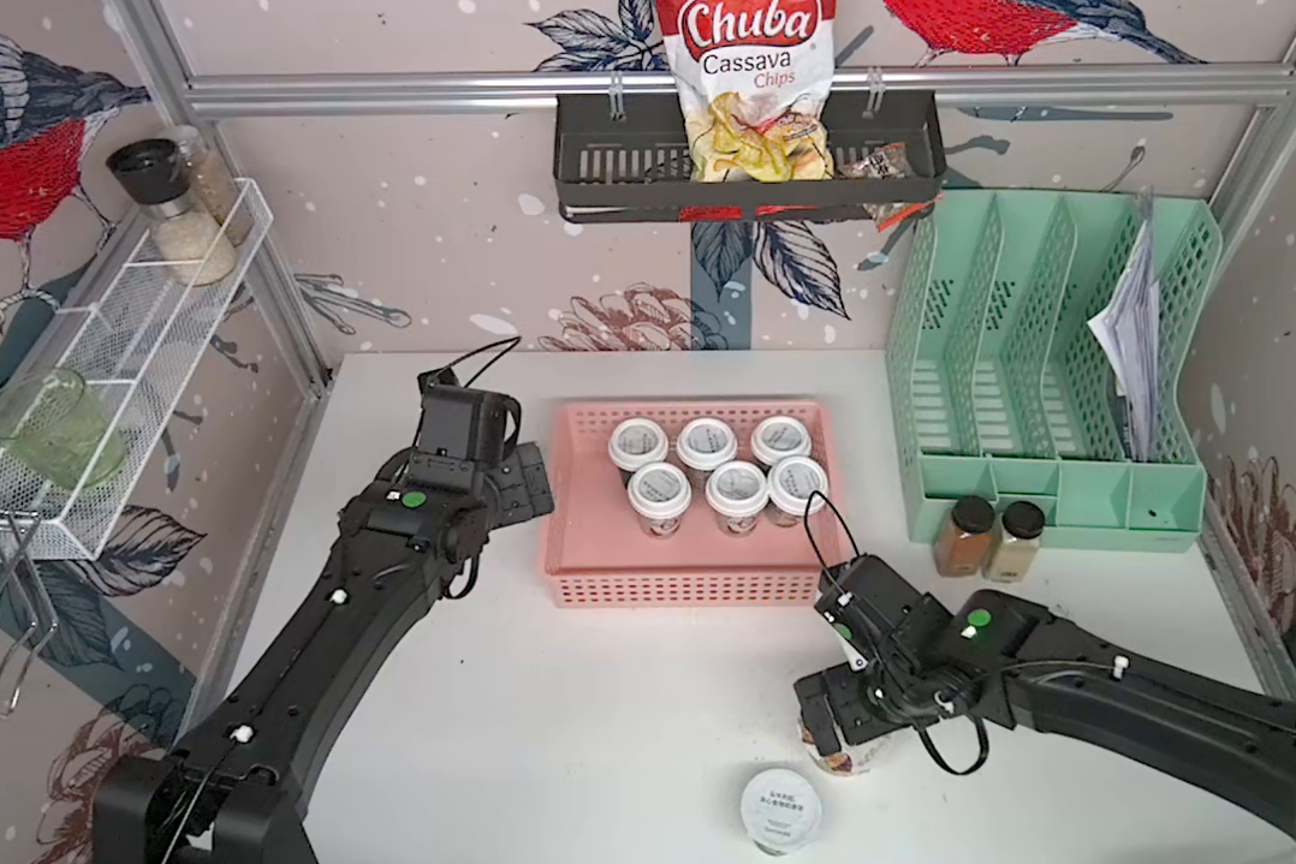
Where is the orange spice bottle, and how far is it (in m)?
(967, 547), 0.959 m
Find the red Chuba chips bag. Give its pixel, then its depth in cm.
(758, 101), 85.9 cm
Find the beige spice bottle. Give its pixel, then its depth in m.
(1011, 553), 0.964 m
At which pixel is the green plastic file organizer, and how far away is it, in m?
(1003, 389), 1.198 m
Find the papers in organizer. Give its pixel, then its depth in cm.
(1128, 322), 90.8 cm
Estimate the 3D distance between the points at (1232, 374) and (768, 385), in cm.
58.0
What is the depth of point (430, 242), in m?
1.136
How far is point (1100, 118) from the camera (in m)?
1.025
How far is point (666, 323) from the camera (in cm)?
124.3
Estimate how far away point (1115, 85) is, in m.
0.944
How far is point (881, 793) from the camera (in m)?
0.854
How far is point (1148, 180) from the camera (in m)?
1.092
